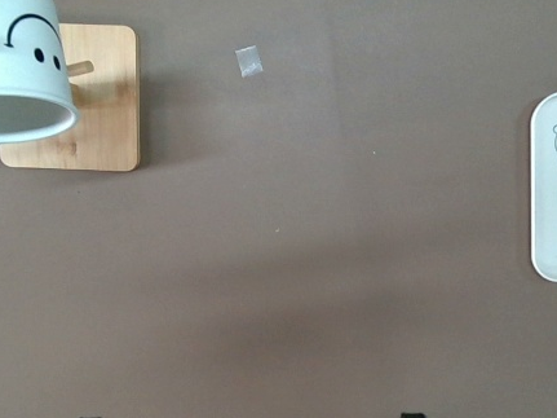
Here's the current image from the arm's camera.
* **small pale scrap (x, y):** <247, 62>
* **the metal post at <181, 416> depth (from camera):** Metal post not found
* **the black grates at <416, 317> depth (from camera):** Not in this picture
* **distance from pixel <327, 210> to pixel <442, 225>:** 0.136 m
